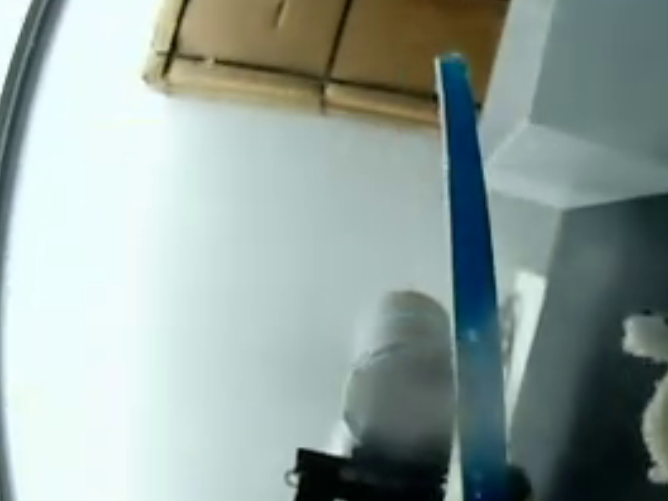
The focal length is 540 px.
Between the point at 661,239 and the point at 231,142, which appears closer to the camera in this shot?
the point at 661,239

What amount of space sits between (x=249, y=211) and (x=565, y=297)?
3.710 ft

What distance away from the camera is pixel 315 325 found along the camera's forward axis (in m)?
1.560

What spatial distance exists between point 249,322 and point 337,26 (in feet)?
2.878

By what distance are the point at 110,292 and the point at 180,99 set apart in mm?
632

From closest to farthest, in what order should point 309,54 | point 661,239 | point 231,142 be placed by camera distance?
point 661,239 → point 309,54 → point 231,142

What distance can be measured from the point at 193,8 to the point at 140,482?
1518 mm

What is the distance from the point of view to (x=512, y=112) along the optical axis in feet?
2.049

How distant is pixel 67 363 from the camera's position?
1.690 metres

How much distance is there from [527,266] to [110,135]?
4.549 feet

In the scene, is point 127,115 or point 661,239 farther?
point 127,115

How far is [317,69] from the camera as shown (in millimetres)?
1431

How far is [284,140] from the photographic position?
1.544 metres

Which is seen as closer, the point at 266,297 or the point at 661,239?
the point at 661,239

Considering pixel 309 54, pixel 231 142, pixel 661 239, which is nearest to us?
pixel 661 239

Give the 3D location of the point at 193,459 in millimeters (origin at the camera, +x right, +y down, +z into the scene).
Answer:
(-500, 656, 1652)

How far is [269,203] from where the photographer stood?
1.563 m

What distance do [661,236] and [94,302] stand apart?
1691 millimetres

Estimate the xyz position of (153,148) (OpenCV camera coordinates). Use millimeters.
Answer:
(-585, -326, 1617)

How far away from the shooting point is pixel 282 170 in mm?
1552

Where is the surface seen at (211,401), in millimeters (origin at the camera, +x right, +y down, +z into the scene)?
(-405, 452, 1627)

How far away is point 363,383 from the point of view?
0.362 metres

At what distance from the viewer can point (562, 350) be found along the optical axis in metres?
0.551
